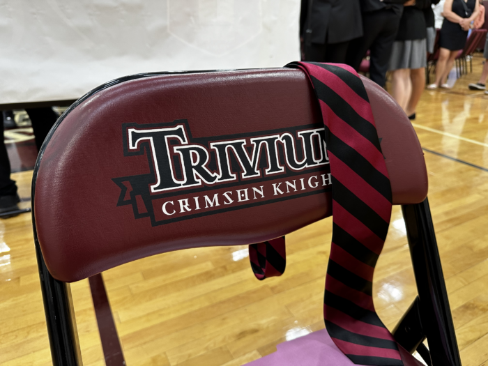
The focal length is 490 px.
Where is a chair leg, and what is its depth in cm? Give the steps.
Position in the image: (58, 315)
Edges: (33, 217), (70, 365)
Apparent span = √((70 - 33)² + (365 - 217)²) = 153 px
Real span ≈ 16.6 cm
Distance = focal length · real span / apparent span = 490 · 16.6 / 153 = 53.2 cm
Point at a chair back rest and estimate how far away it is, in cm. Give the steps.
Position in the image: (196, 166)
Edges: (35, 194), (411, 127)
Apparent span = √((411 - 35)² + (194 - 127)²) = 382 px
Real span ≈ 44.0 cm
Distance = focal length · real span / apparent span = 490 · 44.0 / 382 = 56.4 cm
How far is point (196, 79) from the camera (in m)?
0.561
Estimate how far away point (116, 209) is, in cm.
53.8
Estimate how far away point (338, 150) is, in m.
0.598
